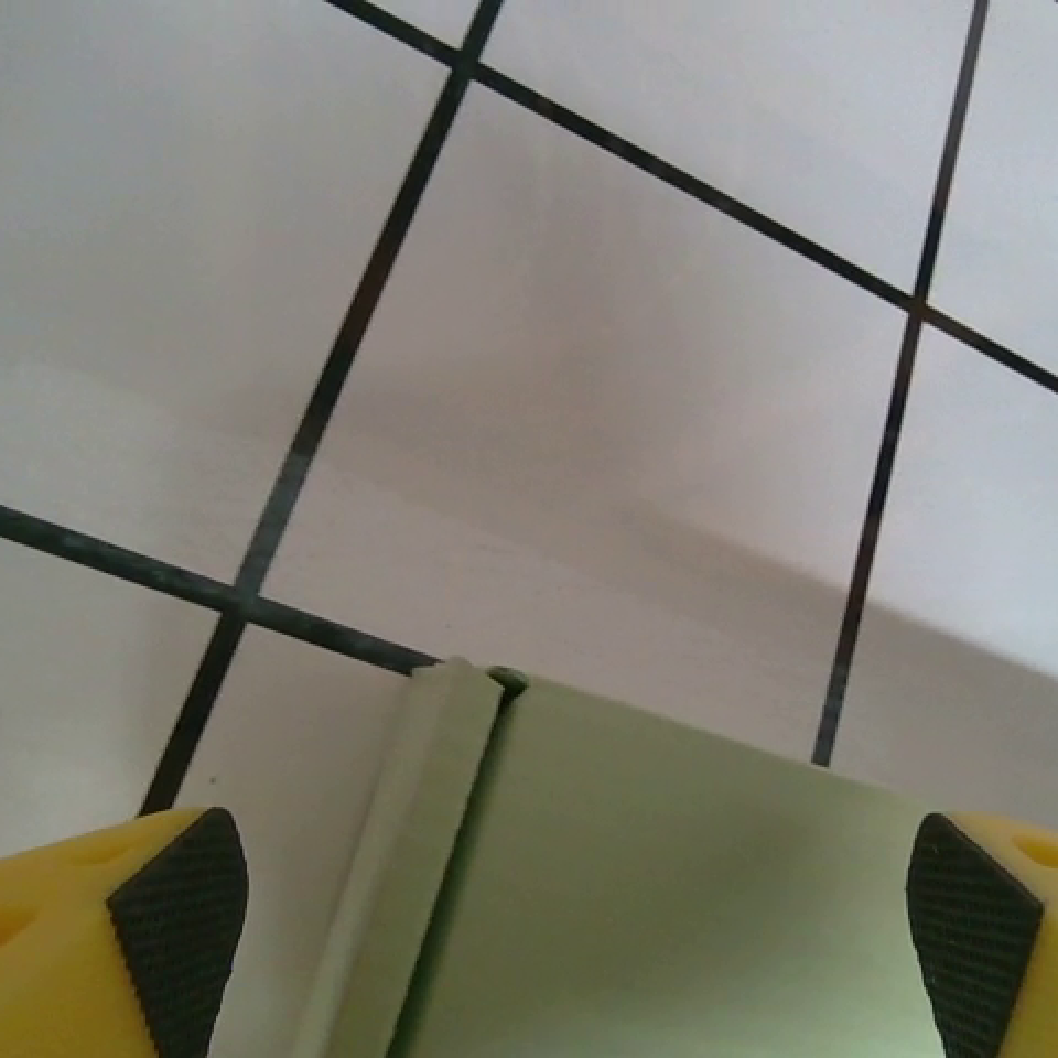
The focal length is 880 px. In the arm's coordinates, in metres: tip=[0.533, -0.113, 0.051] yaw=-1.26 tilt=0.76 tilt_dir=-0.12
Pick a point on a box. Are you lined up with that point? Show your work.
Box: pixel (679, 882)
Where the gripper would land if lowered straight down: (577, 851)
Gap right in the picture ~ 0.012 m
Gap up in the picture ~ -0.004 m
Picture right, in the arm's axes = (cos(yaw), sin(yaw)) = (cos(-1.26), sin(-1.26)) = (0.306, -0.952)
Picture up, in the arm's axes = (-sin(yaw), cos(yaw)) = (0.952, 0.306)
Move = gap right * picture right + gap up * picture up = 0.012 * (0.306, -0.952) + (-0.004) * (0.952, 0.306) = (0.000, -0.013) m
Goal = tip + move = (0.533, -0.113) + (0.000, -0.013) = (0.533, -0.126) m
Distance to move = sqrt(0.000**2 + (-0.013)**2) = 0.013 m
Lined up (within 0.02 m)? 0.013 < 0.02, so yes
